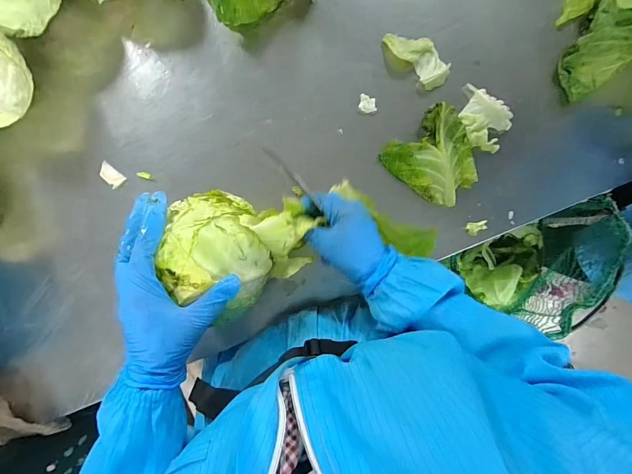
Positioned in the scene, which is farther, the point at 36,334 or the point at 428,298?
the point at 36,334

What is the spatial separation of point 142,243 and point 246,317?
191 mm

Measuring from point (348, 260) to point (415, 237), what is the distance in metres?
0.113

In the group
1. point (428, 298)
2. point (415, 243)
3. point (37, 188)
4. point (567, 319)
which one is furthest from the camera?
point (567, 319)

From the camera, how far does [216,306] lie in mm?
309

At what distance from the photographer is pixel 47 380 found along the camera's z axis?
1.556ft

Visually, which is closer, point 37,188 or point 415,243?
point 415,243

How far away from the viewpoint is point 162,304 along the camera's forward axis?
304 millimetres

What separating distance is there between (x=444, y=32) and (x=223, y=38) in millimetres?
290

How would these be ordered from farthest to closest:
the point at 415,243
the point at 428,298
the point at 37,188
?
the point at 37,188 > the point at 415,243 > the point at 428,298

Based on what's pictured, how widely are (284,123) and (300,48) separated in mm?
100

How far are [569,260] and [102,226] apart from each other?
823 mm

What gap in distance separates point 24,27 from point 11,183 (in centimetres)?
19.9

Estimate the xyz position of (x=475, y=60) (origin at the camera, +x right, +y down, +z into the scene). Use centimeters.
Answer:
(20.9, -23.1, 44.6)

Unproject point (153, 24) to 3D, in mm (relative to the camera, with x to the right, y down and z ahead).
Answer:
(-215, -281, 449)

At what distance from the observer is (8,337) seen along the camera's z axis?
1.575 ft

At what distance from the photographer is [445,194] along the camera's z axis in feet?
1.411

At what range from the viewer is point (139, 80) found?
1.469ft

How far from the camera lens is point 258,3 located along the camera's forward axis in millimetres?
423

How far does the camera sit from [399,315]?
0.329m

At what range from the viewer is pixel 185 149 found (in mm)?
451

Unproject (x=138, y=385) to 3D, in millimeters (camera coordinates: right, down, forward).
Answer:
(-157, 131, 300)

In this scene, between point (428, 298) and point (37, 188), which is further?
point (37, 188)
